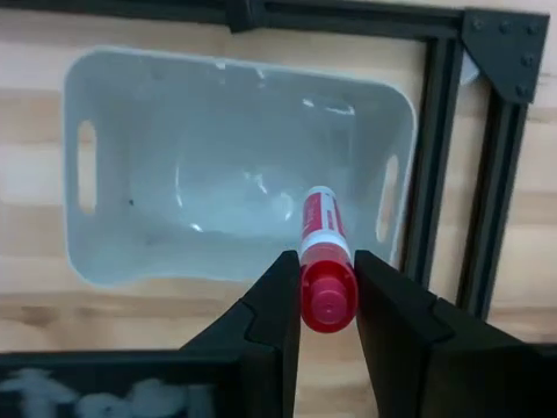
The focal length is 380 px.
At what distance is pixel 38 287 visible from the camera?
32.2 centimetres

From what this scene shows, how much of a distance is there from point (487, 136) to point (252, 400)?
0.307m

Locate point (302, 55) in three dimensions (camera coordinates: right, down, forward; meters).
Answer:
(0.018, -0.114, 0.279)

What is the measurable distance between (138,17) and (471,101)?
0.834 feet

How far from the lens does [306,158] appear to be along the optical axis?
0.974 feet

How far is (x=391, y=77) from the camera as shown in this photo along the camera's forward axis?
0.282 m

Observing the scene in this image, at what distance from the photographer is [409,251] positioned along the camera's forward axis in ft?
0.985

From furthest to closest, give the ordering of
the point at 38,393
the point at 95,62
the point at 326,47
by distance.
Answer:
the point at 326,47
the point at 95,62
the point at 38,393

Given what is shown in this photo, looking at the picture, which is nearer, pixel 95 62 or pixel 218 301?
pixel 95 62

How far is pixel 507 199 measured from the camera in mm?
284

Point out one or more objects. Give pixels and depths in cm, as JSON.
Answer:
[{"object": "red marker", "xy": [323, 261], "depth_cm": 9.9}]

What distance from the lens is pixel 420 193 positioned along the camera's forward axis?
285mm

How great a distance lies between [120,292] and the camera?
0.323 metres

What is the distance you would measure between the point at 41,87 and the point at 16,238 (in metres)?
0.122

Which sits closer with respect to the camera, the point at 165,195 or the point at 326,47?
the point at 326,47

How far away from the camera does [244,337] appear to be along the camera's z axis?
6.1 cm

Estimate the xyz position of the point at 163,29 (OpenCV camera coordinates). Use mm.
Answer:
(-83, -130, 276)

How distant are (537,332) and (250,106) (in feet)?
1.040
